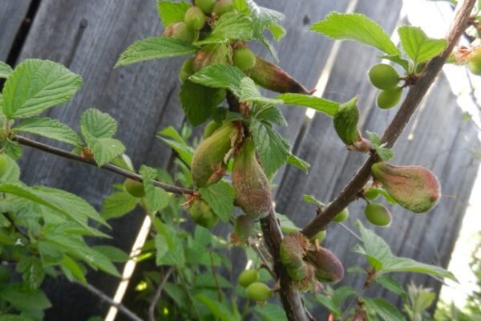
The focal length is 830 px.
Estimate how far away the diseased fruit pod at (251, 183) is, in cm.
28.0
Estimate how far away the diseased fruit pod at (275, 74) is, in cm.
29.9
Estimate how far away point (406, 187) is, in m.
0.279
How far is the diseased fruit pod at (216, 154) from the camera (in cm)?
27.8
